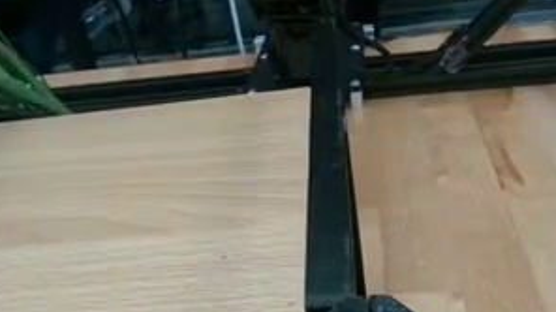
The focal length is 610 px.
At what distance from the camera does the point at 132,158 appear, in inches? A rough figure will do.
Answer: 11 in
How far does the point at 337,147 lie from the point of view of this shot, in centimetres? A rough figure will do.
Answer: 18 cm
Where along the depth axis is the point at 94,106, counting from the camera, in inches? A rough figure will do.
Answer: 27 in
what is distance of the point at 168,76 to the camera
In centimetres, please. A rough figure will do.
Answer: 75 cm
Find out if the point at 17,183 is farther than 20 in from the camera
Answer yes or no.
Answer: no
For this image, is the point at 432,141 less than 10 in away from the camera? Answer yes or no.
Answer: no
